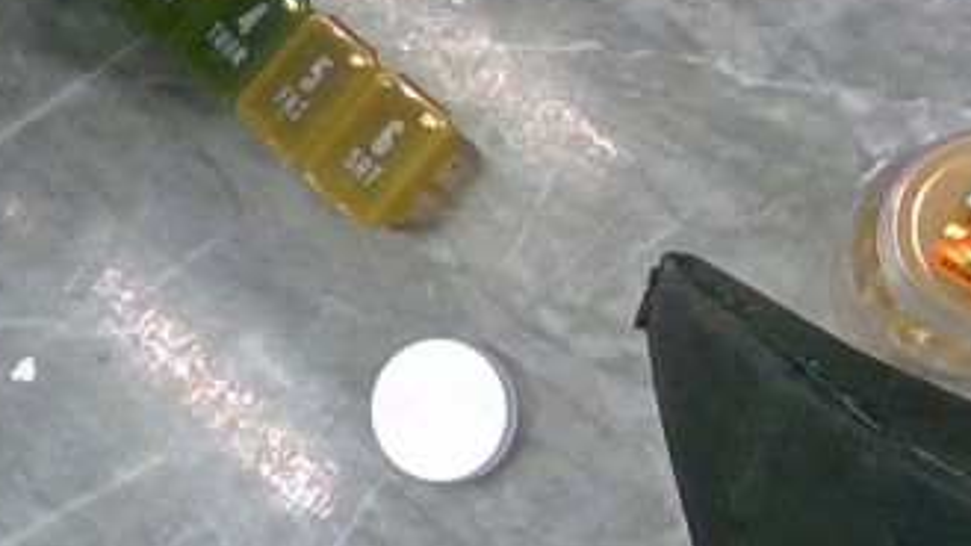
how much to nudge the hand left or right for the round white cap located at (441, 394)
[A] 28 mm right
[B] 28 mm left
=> A
